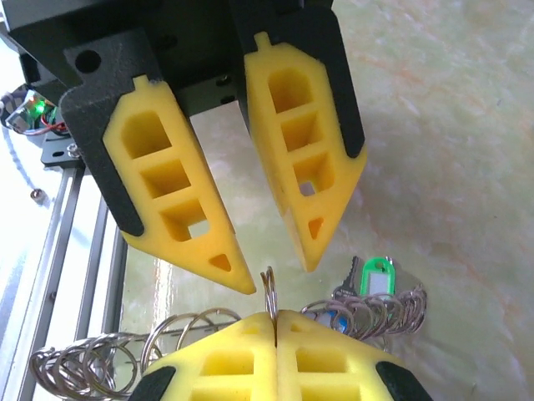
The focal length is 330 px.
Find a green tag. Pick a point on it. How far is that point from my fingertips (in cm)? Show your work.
Where the fingertips would meet: at (275, 328), depth ≈ 9.3 cm
Green tag: at (379, 271), depth ≈ 23.0 cm
Forward = object depth − fingertip depth = 23.0 − 9.3 = 13.7 cm
Right of the fingertips ≈ 7.6 cm
Down from the fingertips ≈ 1.3 cm
Straight-line distance = √(forward² + right² + down²) = √(13.7² + 7.6² + 1.3²) = 15.7 cm
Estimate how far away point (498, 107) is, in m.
0.316
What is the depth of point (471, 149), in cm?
29.1
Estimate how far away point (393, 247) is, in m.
0.247
